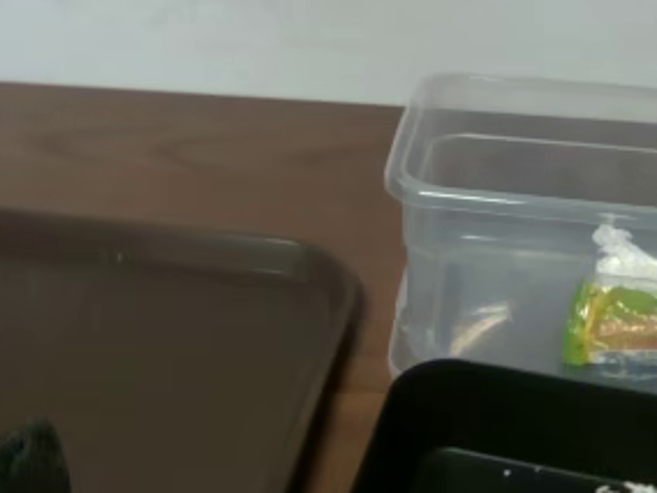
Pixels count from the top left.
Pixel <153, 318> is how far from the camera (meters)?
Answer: Maybe 0.394 meters.
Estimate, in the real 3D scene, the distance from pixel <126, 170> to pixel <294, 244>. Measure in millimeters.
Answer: 170 millimeters
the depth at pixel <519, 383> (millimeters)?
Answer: About 288 millimeters from the camera.
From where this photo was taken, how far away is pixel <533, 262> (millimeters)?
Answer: The camera is 296 millimeters from pixel <533, 262>.
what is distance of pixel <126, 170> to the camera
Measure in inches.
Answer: Roughly 21.0 inches.
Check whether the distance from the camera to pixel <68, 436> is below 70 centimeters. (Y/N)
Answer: Y.
